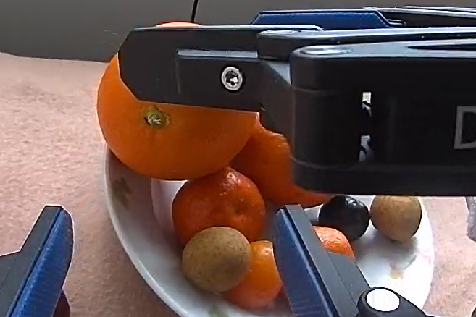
- width of the tan round fruit located at (216, 260) (inches): 1
- distance between the plate located at (139, 201) and the tan round fruit located at (216, 260) (inches): 2
- larger camera distance the tan round fruit located at (216, 260) or the plate located at (139, 201): plate
